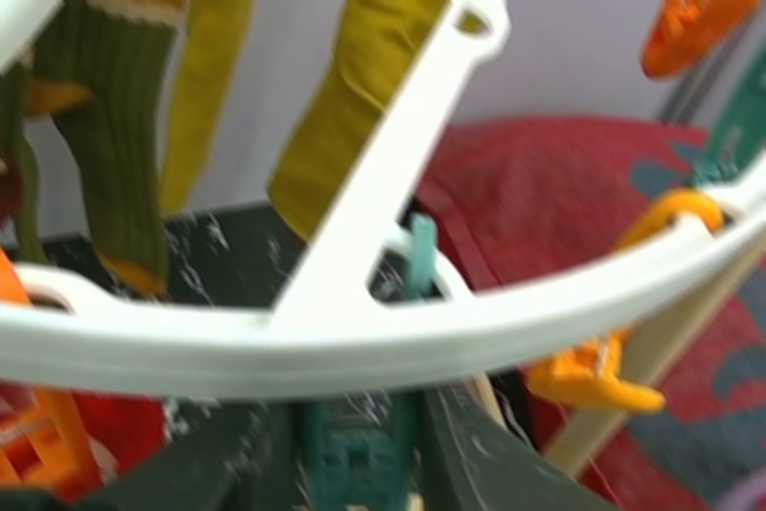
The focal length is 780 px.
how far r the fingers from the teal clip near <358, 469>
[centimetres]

2.2 cm.

